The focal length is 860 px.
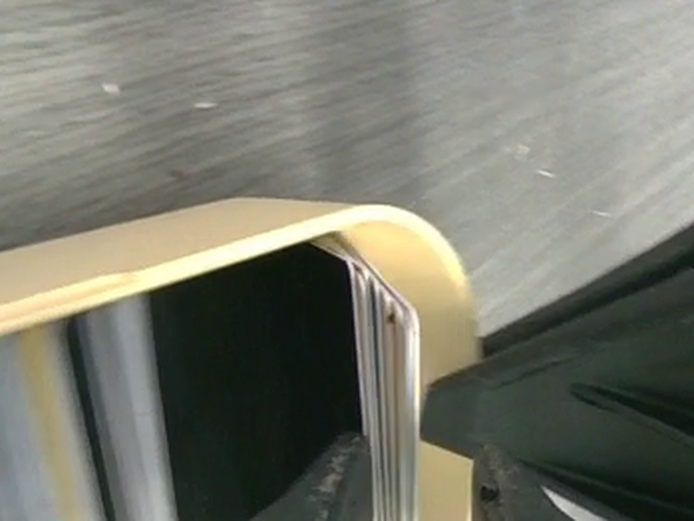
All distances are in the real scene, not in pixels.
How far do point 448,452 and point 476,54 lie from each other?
0.12 meters

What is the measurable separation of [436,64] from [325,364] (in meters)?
0.10

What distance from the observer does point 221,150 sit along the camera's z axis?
185 mm

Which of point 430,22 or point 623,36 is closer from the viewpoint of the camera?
point 430,22

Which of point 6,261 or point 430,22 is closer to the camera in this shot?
point 6,261

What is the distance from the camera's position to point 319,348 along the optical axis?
17.0 centimetres

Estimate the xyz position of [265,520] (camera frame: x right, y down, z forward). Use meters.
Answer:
(-0.010, 0.031, 0.101)

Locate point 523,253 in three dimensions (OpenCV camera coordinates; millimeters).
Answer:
(59, -2, 283)

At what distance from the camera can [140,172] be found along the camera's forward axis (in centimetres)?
17.1

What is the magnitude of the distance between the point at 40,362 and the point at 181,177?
4.9 cm

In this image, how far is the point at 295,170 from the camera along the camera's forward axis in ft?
0.66

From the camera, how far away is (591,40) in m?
0.30

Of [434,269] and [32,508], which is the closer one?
[32,508]

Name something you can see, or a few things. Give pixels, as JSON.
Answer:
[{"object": "credit cards", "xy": [390, 442]}]

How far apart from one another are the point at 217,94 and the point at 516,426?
0.09 metres

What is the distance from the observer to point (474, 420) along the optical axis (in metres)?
0.17

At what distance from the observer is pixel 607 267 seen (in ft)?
1.09

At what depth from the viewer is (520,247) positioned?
0.921ft
